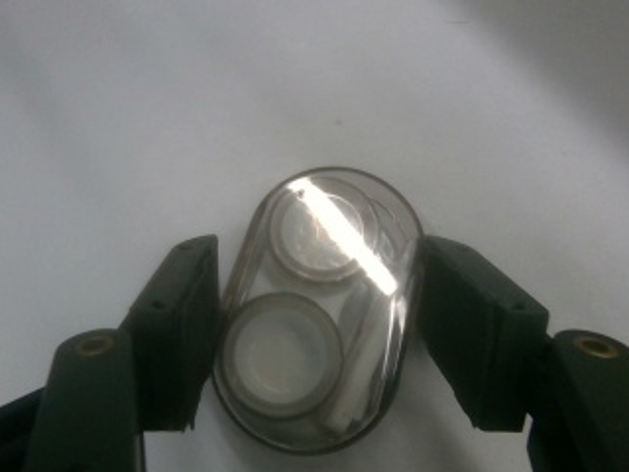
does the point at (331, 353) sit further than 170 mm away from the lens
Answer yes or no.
No.
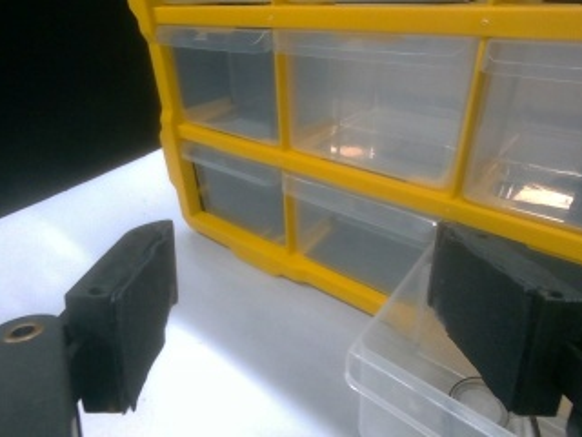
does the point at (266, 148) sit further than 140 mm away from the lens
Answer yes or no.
Yes.
